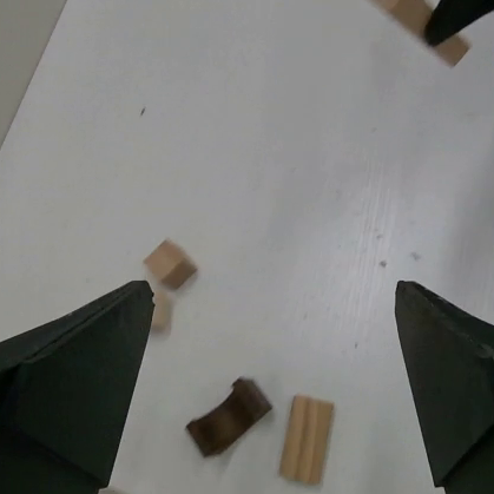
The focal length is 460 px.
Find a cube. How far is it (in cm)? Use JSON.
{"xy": [171, 264], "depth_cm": 41.0}
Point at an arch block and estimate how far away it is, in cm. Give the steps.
Position in the image: (229, 416)
Opposite edges: (217, 405), (243, 434)
Size in pixels = sqrt((243 - 217)^2 + (434 - 405)^2) = 39 px
True size ≈ 3.1 cm
Depth = focal length * true size / size in pixels = 460 * 3.1 / 39 = 36.6 cm
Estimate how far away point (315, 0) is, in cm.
50.2
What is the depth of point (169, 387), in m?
0.404
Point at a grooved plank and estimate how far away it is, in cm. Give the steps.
Position in the image: (307, 437)
Opposite edges: (298, 482), (315, 399)
Size in pixels = sqrt((315 - 298)^2 + (482 - 399)^2) = 85 px
True size ≈ 6.0 cm
Depth = focal length * true size / size in pixels = 460 * 6.0 / 85 = 32.5 cm
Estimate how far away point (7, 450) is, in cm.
7.7
